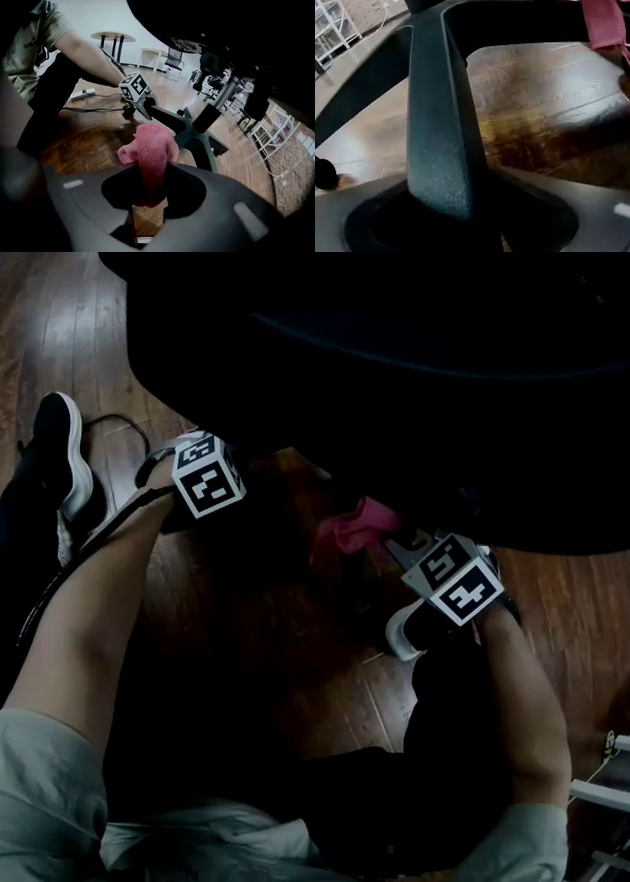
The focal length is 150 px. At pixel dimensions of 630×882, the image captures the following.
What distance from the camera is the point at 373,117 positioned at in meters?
0.333

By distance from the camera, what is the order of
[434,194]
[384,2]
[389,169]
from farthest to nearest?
[384,2] → [389,169] → [434,194]

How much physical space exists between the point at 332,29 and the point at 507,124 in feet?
12.763

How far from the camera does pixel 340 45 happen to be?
6.811ft

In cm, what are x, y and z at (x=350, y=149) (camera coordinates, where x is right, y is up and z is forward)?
(-26.6, -6.3, 28.4)

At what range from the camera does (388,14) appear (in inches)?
89.14

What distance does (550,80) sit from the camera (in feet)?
0.837

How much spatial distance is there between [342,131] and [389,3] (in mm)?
3214

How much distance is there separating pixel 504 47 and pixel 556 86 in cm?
20.3

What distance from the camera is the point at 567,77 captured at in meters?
0.247

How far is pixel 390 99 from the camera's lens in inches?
14.13

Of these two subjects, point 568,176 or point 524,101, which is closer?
point 568,176

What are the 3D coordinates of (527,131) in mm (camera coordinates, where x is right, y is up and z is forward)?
(76, -9, 212)

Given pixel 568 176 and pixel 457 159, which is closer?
pixel 457 159

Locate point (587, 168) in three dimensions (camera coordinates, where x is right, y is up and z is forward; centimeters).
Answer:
(13.3, -5.4, 15.9)

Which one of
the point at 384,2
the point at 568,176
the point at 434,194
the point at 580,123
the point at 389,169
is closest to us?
the point at 434,194

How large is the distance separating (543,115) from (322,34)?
4.128 meters

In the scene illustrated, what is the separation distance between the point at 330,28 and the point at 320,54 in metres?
0.707

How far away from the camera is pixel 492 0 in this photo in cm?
12.7

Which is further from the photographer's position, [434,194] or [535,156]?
[535,156]

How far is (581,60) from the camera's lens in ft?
0.859

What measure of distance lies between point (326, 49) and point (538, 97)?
4.159m

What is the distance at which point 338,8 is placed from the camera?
1.837m
